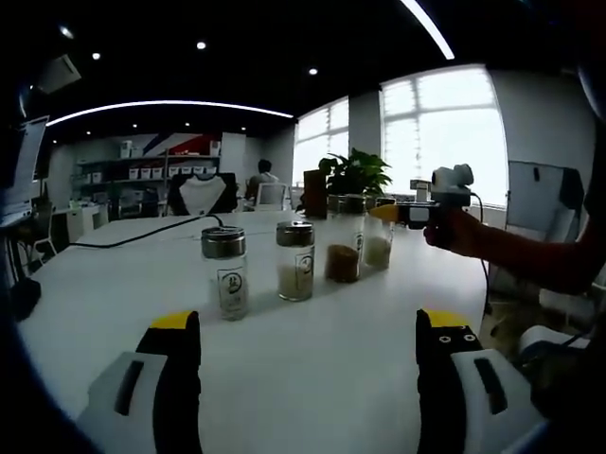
Out of the spot at <343, 341> and the spot at <355, 138>, which one is the farther away?
A: the spot at <355, 138>
B: the spot at <343, 341>
A
What's the range from the camera to the spot at <319, 375>?
A: 11cm
B: 20cm
C: 37cm
A
What's the camera's distance to the spot at <383, 216>?
A: 7cm
B: 63cm
C: 30cm
D: 14cm
C
How far does the spot at <355, 138> sit from the spot at <426, 236>?
A: 295cm
B: 146cm
A
Range to the spot at <426, 236>?
A: 18cm
B: 51cm
C: 30cm
C
